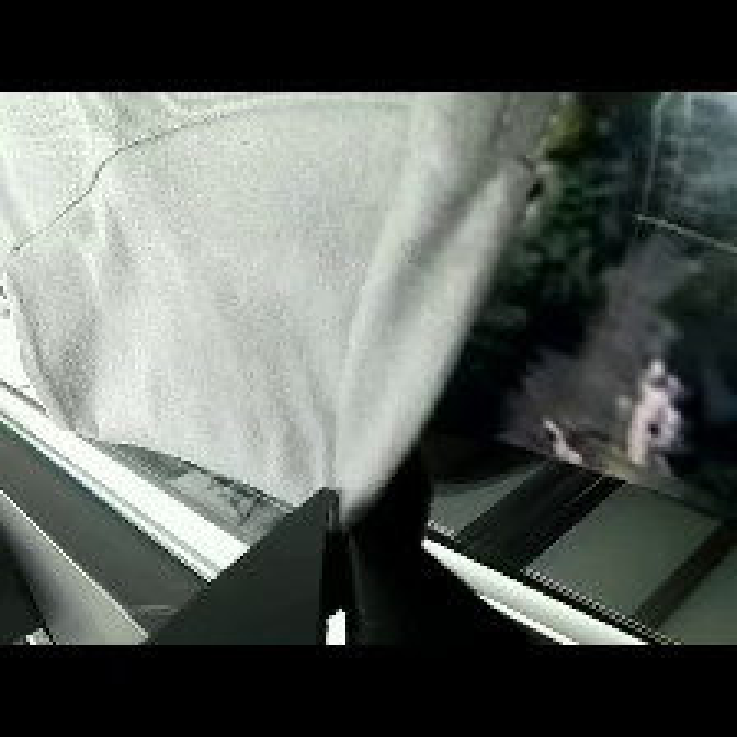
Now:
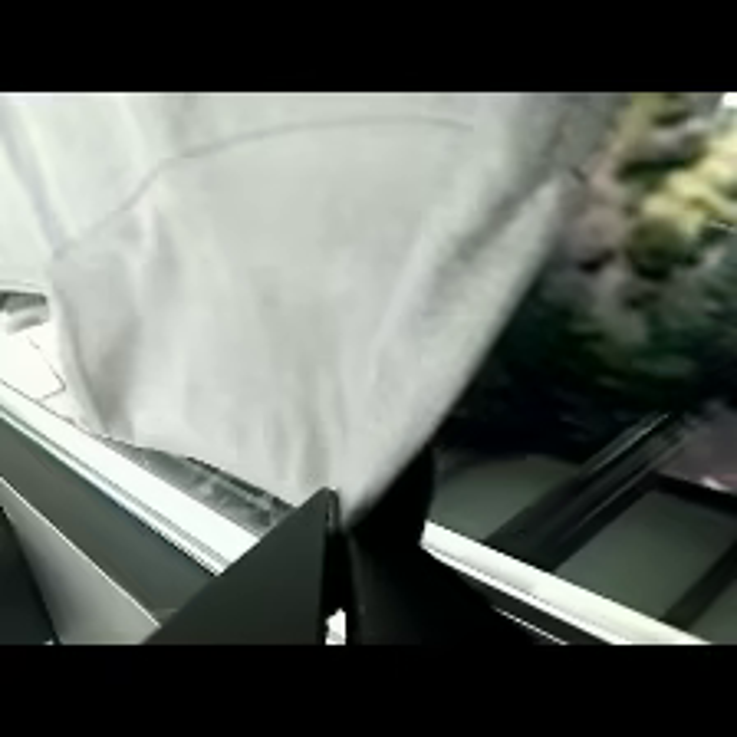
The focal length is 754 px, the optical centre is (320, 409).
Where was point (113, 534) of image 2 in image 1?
[92, 529]
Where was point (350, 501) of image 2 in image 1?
moved
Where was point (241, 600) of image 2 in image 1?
on the gripper
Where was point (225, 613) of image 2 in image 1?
on the gripper
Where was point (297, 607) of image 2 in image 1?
on the gripper
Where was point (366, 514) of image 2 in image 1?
on the gripper
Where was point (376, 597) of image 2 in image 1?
on the gripper
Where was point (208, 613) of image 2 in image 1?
on the gripper
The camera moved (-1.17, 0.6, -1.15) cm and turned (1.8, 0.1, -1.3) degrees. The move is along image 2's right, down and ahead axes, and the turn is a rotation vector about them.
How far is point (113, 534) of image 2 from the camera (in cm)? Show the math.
Match in image 1: (92, 529)
Lens distortion: small
Without the rotation = (92, 529) rotated by (-1.8, -0.1, 1.3) degrees = (86, 548)
Parallax in x = 86 − 113 = -27 px
Pixels from centre = 86 − 320 = -234 px
Depth = (focal length × move right − pixels from centre × move ahead) / parallax = (754 × (-1.17) − (-234) × (-1.15)) / (-27) = (-882.18 − 269.1) / (-27) = -1151.28 / (-27) = 42.6 cm
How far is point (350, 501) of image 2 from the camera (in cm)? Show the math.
Match in image 1: it moved, so can't triangulate
Depth ≈ 15.5 cm
